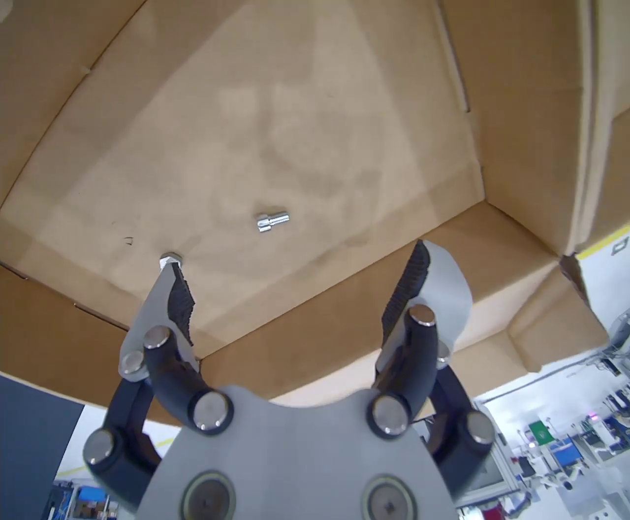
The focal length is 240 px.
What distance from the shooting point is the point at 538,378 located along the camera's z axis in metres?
2.62

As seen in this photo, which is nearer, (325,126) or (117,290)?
(325,126)

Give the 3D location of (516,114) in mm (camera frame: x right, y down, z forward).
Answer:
(96, -62, 100)

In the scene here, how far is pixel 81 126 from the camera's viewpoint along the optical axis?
11.3cm

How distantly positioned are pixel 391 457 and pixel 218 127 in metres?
0.15

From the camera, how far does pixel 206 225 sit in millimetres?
159

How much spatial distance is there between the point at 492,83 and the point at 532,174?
49mm

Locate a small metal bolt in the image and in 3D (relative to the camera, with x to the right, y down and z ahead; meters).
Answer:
(272, 221), at (-0.022, -0.020, 0.159)

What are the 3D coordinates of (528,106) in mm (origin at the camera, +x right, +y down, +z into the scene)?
(95, -61, 92)

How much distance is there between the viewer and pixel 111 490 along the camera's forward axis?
5.2 centimetres

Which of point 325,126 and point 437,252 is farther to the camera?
point 325,126

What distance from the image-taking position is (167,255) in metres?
0.17

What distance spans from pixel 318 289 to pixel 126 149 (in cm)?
16.4

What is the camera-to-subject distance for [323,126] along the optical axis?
13.0 cm

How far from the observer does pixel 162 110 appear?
0.377 ft

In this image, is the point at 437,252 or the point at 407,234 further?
the point at 407,234

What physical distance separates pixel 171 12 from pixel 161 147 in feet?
0.20

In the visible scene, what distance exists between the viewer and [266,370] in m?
0.21
